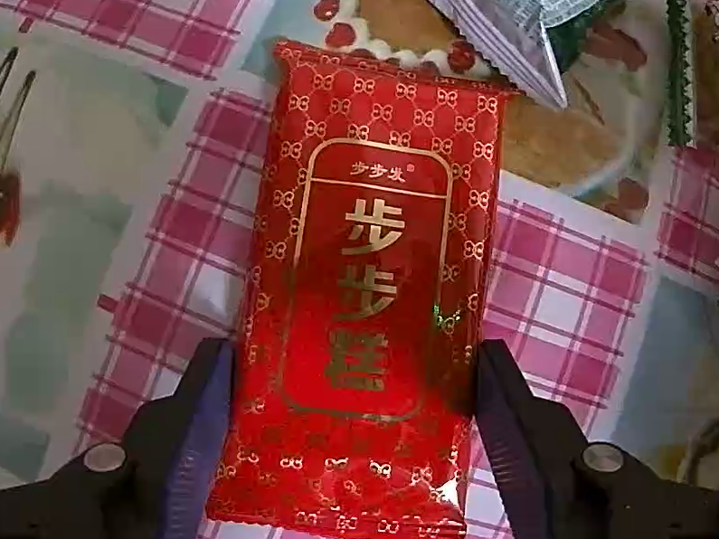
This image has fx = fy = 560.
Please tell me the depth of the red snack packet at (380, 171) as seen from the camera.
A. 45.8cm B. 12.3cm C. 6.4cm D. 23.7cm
B
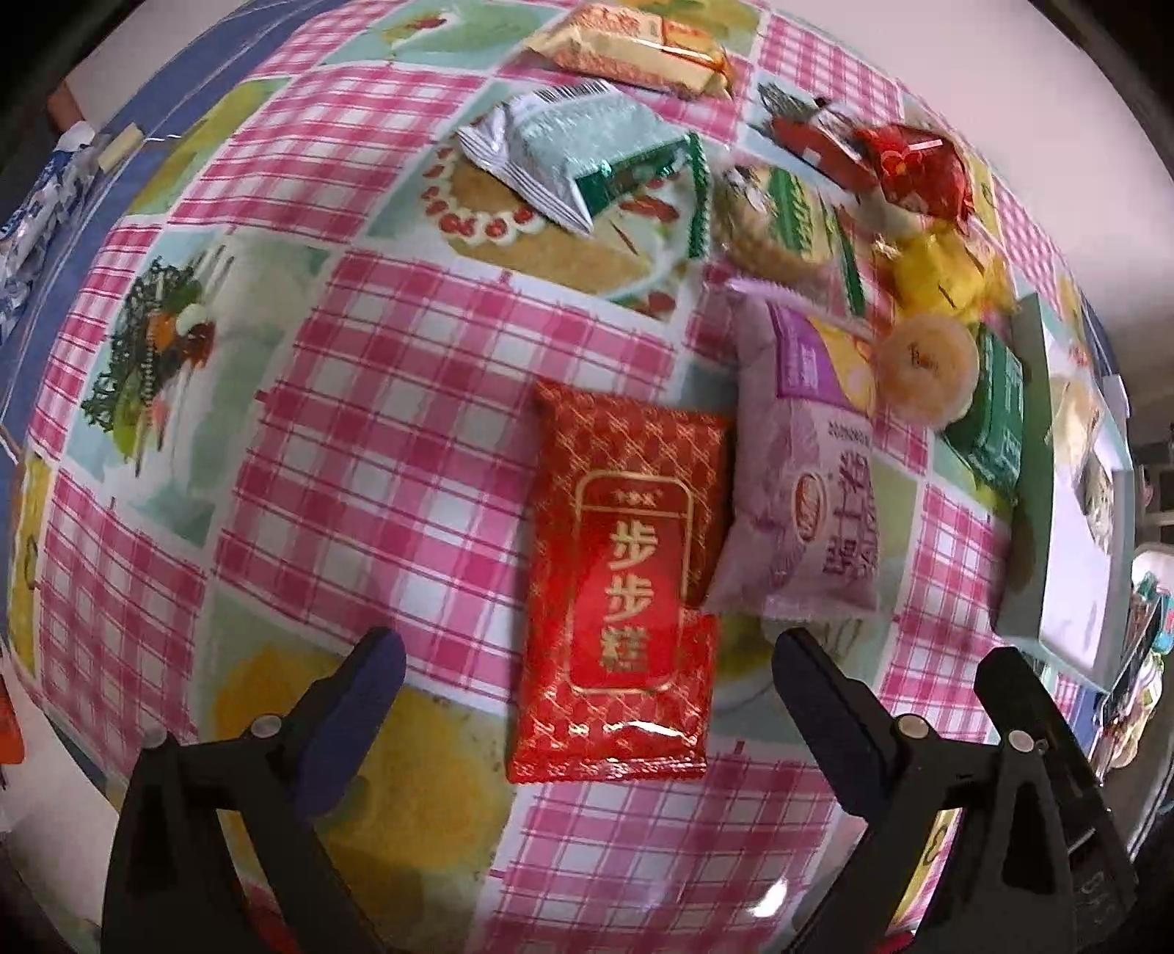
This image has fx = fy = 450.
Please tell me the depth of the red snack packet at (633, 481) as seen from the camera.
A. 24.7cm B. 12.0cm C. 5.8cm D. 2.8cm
B
